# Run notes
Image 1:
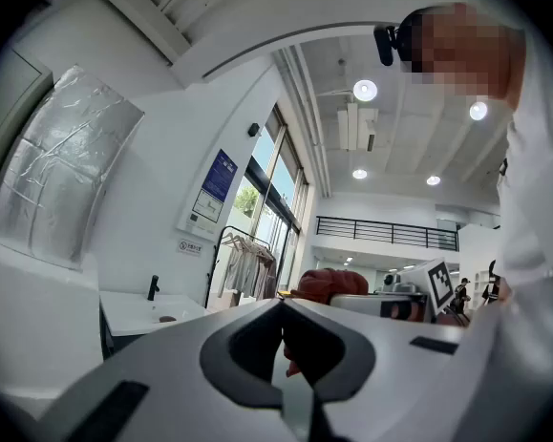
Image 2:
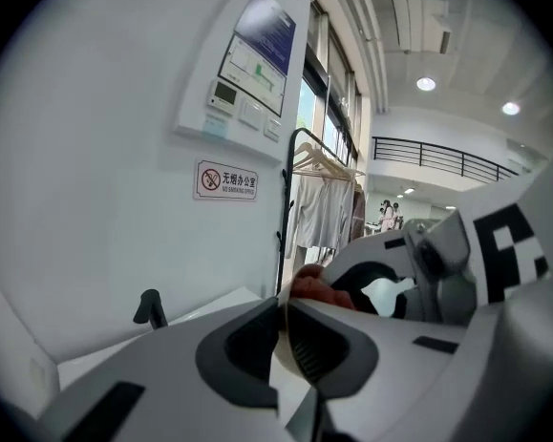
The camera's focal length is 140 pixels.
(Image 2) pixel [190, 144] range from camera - 34 cm.
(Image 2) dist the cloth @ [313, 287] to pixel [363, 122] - 474 cm.
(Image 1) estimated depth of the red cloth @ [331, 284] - 15 cm.
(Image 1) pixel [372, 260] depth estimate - 508 cm.
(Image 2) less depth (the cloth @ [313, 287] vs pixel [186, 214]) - The cloth @ [313, 287].
